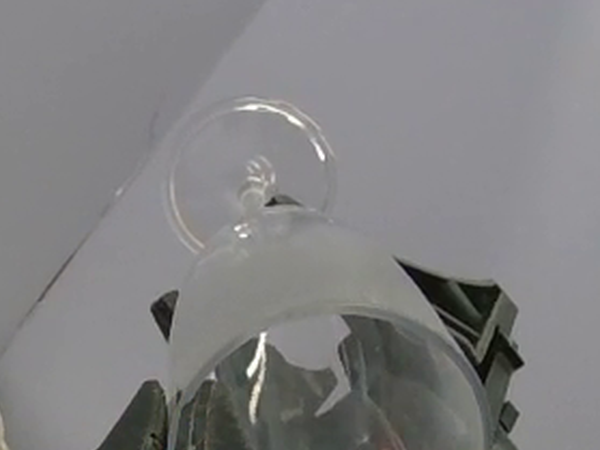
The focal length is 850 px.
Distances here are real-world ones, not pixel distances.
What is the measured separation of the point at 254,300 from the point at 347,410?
37 mm

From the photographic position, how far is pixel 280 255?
163 mm

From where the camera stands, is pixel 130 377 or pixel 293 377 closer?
pixel 293 377

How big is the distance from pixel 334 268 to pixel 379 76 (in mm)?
736

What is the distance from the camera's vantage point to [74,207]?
98.7cm

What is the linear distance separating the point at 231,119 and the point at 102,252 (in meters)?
0.731

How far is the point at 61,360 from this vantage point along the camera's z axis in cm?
102.9

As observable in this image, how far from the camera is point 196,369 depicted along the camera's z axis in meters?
0.135

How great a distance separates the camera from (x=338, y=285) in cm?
14.7

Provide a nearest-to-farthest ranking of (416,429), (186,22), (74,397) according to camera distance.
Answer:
(416,429)
(186,22)
(74,397)

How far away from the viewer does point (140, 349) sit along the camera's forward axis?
0.969 m

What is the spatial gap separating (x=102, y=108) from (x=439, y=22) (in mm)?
360

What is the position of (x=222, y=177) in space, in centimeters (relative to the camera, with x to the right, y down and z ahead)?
(-3.0, -1.7, 32.1)

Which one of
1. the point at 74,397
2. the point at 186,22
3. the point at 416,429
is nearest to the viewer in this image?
the point at 416,429

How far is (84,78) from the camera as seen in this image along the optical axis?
0.867 metres

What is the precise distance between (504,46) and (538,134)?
92mm

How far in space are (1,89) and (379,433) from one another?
0.731m

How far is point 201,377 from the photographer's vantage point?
13.4cm

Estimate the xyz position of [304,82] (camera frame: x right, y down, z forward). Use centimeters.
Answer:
(0.2, -14.9, 91.5)

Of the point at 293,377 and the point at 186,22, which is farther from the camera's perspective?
the point at 186,22

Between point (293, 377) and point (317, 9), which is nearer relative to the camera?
point (293, 377)

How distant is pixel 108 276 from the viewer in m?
1.011

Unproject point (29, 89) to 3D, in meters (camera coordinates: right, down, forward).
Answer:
(-0.270, -0.134, 0.829)
